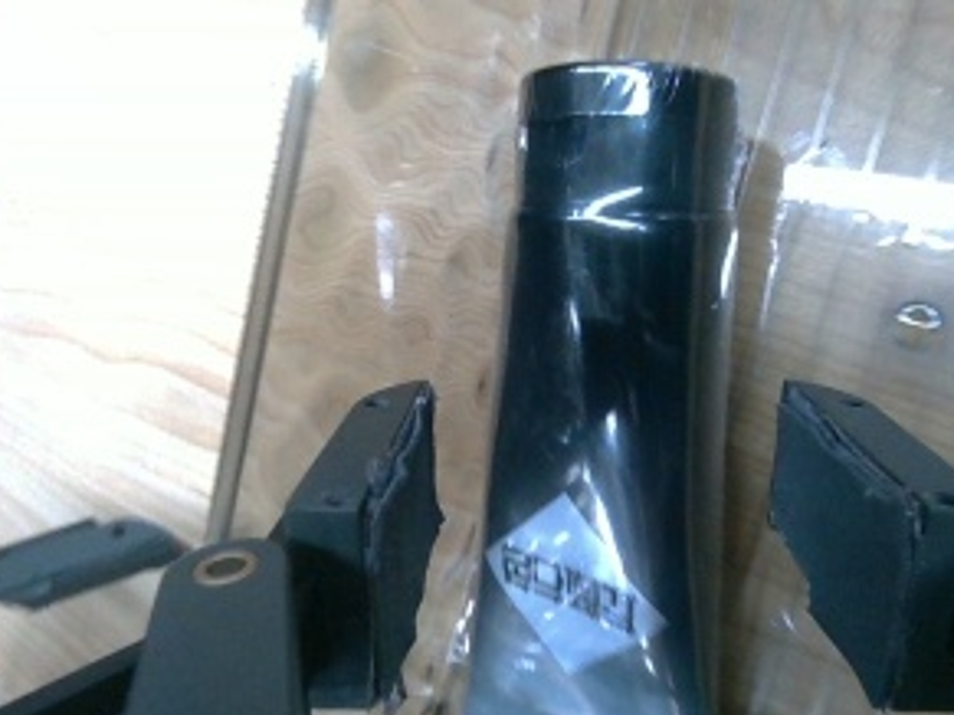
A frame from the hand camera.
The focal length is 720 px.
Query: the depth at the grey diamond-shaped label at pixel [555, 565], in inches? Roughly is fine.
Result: approximately 5 in
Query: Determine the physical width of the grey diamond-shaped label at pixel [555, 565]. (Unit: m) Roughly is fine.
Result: approximately 0.03 m
